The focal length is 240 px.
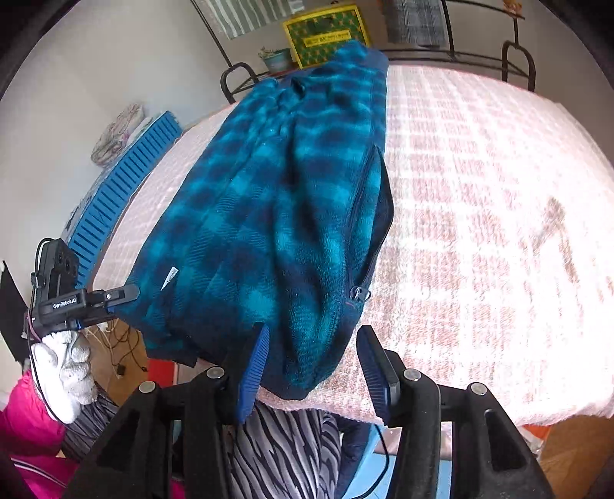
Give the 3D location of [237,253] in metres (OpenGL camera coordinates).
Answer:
(-0.054, 0.009, -0.171)

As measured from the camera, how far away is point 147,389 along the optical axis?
6.0cm

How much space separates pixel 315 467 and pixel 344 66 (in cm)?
61.4

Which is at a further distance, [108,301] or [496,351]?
[108,301]

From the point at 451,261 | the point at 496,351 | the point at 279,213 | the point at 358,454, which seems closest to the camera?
the point at 496,351

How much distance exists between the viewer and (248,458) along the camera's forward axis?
215mm

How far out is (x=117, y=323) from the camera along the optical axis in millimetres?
731

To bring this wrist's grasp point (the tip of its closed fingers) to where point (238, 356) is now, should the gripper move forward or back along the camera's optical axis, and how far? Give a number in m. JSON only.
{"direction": "back", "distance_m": 0.043}

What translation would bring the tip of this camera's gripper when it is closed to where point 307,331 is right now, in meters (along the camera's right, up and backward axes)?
(-0.002, -0.001, 0.000)

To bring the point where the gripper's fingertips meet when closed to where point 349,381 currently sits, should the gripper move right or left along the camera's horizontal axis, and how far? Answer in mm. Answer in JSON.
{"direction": "right", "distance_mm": 24}

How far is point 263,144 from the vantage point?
24.8cm

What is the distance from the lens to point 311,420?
0.29 meters

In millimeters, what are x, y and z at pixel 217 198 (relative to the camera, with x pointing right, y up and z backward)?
(-95, 69, -224)

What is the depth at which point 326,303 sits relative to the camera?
13.4 centimetres

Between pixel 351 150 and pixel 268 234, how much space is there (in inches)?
4.19

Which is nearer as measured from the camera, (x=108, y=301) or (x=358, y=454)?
(x=108, y=301)

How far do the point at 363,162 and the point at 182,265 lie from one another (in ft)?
0.59

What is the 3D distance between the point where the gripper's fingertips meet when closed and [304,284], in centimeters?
2.8

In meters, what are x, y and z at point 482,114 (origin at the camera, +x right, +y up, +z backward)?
(0.247, 0.214, -0.212)

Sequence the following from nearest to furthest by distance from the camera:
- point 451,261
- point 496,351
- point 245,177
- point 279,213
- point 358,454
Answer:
point 496,351 < point 451,261 < point 279,213 < point 245,177 < point 358,454

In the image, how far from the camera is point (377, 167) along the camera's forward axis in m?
0.19

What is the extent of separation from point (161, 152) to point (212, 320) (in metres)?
2.14

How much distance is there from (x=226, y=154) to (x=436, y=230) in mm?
267

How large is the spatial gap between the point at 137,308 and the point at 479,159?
0.38 metres

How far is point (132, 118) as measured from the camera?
4.518 feet

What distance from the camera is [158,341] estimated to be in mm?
170

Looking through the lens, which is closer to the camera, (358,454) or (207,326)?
(207,326)
